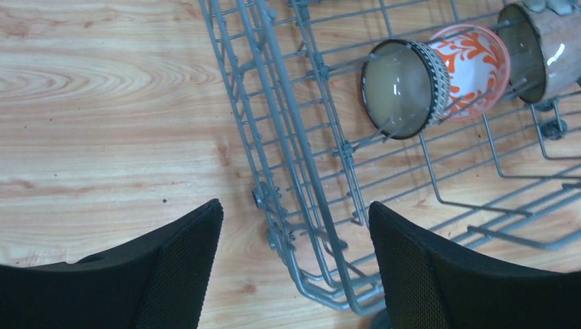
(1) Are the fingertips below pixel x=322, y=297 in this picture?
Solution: No
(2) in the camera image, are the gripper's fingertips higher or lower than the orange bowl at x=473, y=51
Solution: Lower
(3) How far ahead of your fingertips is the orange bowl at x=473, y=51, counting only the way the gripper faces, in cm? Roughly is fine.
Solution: 24 cm
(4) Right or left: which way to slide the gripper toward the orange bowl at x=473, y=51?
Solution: Right
